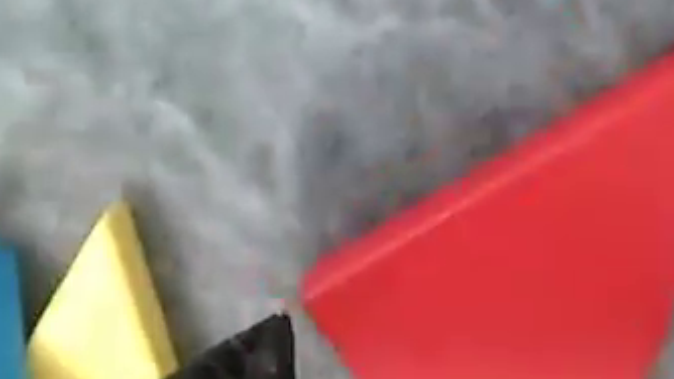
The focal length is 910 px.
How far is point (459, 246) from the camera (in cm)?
11.6
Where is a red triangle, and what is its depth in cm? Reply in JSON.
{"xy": [551, 285], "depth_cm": 11.8}
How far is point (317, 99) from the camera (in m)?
0.120
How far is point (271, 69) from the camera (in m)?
0.118
